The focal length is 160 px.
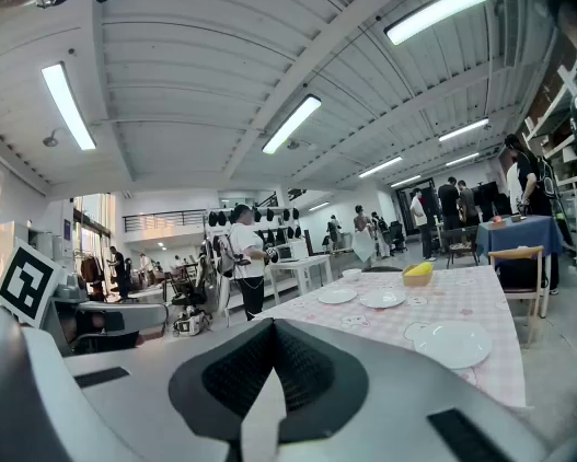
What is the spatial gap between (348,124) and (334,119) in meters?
0.43

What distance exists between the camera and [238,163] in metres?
3.40

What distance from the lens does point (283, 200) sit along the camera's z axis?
475.5cm

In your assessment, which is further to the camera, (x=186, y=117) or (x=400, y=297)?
(x=186, y=117)

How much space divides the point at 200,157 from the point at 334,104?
2795mm

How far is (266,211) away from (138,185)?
3018 mm

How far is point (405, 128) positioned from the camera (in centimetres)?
329.1

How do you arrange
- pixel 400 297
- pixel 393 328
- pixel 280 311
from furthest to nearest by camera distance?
pixel 280 311 > pixel 400 297 > pixel 393 328

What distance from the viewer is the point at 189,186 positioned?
3435 mm

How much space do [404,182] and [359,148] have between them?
126.58 inches

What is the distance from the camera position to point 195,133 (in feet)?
7.79

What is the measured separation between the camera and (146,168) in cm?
269.7

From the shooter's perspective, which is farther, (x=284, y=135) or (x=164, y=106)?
(x=284, y=135)

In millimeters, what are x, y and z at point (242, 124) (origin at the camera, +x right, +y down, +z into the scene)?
(-760, -1873, 2533)

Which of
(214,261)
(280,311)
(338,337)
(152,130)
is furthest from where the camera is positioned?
(214,261)

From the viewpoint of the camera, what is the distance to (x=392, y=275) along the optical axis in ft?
2.54

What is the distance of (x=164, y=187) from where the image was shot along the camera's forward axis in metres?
3.15

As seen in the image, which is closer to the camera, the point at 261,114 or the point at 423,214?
the point at 261,114

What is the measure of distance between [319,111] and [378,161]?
3330mm

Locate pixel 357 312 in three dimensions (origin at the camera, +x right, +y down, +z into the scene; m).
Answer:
(0.230, 0.263, 0.492)

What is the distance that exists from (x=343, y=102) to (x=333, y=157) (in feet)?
5.46

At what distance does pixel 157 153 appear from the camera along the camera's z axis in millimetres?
2466

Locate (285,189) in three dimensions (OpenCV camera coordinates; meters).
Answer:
(-0.088, -1.227, 4.869)
